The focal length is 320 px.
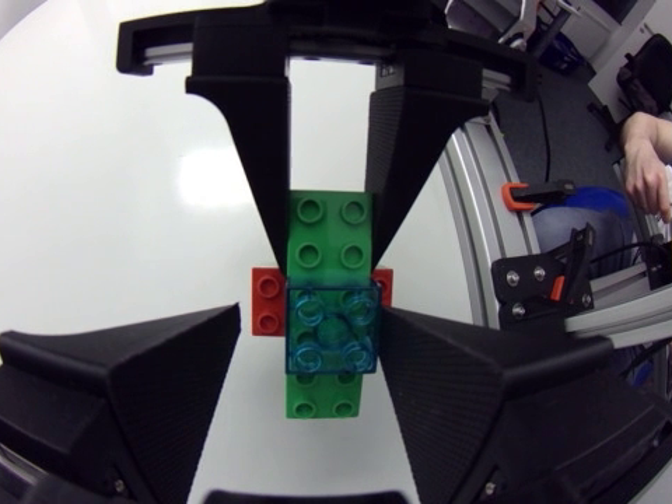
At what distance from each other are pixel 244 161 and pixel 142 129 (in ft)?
0.875

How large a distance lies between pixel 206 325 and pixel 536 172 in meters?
1.739

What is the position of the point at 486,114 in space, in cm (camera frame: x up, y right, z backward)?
(4.3, 5.0, -8.8)

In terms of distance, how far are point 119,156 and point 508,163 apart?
0.412 m

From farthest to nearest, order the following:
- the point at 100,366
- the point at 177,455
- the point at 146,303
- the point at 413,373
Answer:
the point at 146,303
the point at 413,373
the point at 177,455
the point at 100,366

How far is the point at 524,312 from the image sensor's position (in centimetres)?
23.8

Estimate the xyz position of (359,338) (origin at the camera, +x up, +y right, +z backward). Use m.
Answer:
(-0.029, 0.008, -0.106)

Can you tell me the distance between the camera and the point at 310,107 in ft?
1.039

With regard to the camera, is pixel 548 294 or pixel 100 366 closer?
pixel 100 366

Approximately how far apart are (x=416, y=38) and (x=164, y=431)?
0.132m

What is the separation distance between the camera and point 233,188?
273mm

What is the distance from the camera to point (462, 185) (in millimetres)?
289

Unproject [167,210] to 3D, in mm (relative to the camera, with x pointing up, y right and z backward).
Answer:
(35, -150, -254)

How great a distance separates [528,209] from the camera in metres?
0.282

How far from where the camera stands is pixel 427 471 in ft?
0.256

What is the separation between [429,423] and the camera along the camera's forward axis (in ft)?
0.264

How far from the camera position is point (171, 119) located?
280 millimetres

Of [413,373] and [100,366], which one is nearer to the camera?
[100,366]

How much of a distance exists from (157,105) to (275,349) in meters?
0.281

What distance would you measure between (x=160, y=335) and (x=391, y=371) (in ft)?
0.258

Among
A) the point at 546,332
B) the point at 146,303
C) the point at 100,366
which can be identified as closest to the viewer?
the point at 100,366

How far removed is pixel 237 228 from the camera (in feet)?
0.864

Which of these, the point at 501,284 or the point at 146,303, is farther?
the point at 501,284
